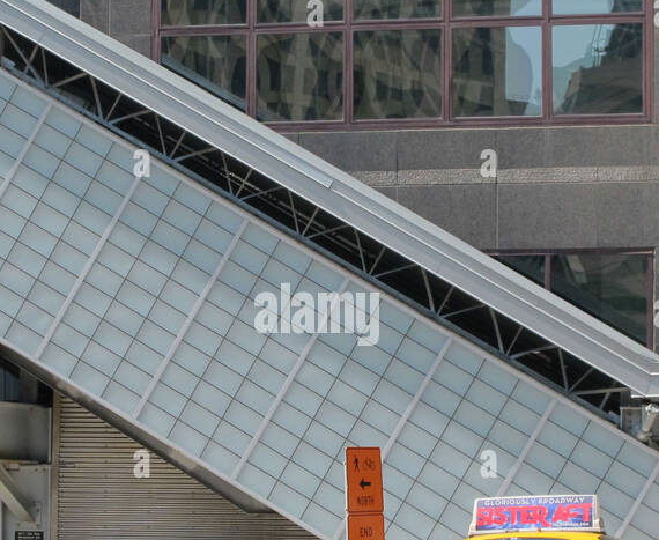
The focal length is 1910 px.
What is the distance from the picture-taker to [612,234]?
30413 millimetres

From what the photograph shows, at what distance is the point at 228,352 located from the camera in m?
26.7

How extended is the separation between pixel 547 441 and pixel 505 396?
2.75 feet

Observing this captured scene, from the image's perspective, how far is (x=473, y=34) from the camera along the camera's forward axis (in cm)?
3113

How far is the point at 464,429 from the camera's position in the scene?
25.9 meters

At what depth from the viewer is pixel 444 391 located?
26.1 meters

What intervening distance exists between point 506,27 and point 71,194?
26.5 ft

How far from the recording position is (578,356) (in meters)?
25.6

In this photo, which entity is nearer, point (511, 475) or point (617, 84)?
point (511, 475)

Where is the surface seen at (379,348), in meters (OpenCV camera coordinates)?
(0.69, 1.09, 26.37)

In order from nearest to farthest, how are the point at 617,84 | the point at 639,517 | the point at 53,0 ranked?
1. the point at 639,517
2. the point at 617,84
3. the point at 53,0

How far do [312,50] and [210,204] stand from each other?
556cm

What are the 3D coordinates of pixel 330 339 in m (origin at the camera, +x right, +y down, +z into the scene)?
(0.01, 0.96, 26.49)

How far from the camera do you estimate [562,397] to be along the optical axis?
2575cm

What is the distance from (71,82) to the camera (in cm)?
2863

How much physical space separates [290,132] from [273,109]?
22.1 inches

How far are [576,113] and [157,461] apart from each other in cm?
881

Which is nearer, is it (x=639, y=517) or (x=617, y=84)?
(x=639, y=517)

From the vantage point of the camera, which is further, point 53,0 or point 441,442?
point 53,0

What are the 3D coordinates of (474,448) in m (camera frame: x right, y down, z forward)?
(1.97, 2.42, 25.85)

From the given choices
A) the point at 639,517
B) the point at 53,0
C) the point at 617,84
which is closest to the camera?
the point at 639,517

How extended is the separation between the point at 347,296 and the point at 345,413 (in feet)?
5.31

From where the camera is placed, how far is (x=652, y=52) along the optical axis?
30.6 meters
